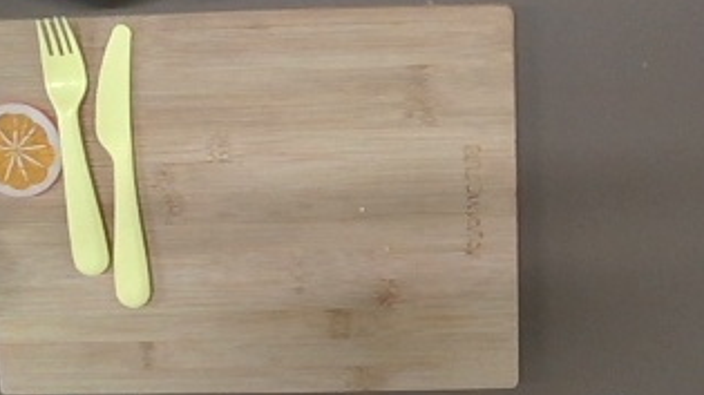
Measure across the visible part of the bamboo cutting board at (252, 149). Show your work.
Physical size ≈ 23.8 cm
Edges: (251, 12), (256, 391)
Size in the image = sqrt((256 - 251)^2 + (391 - 12)^2) = 379 px
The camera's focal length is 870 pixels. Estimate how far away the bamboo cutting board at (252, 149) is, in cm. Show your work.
Depth = focal length * physical size / size in the image = 870 * 23.8 / 379 = 54.6 cm
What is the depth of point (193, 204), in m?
0.534
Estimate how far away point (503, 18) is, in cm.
51.4
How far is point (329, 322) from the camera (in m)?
0.538
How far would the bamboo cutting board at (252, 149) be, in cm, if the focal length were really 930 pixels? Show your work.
Depth = focal length * physical size / size in the image = 930 * 23.8 / 379 = 58.4 cm
